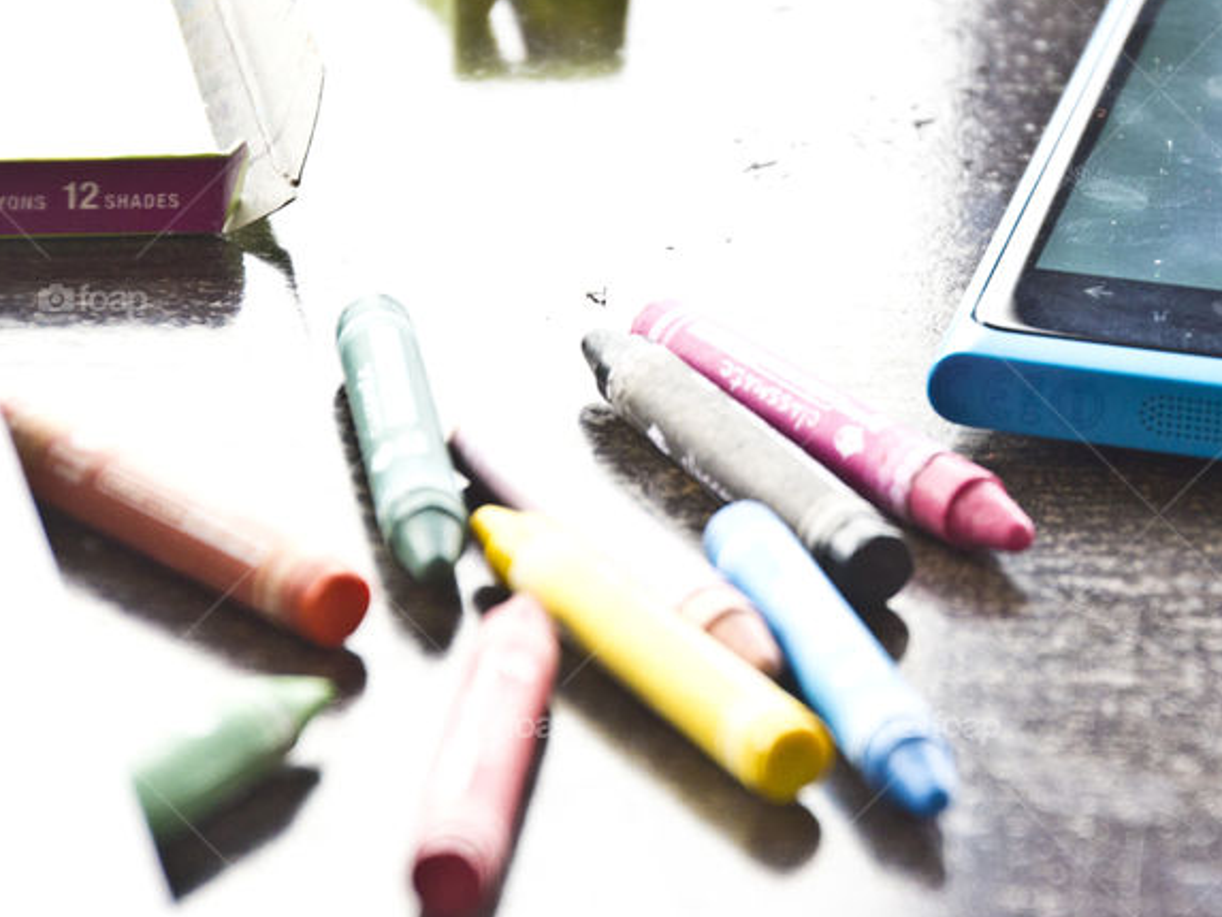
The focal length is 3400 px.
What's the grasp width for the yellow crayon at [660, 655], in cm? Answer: about 0.7 centimetres
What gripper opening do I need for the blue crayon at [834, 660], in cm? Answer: about 0.8 centimetres
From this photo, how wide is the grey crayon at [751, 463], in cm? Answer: about 0.8 centimetres
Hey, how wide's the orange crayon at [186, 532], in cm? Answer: about 0.7 centimetres
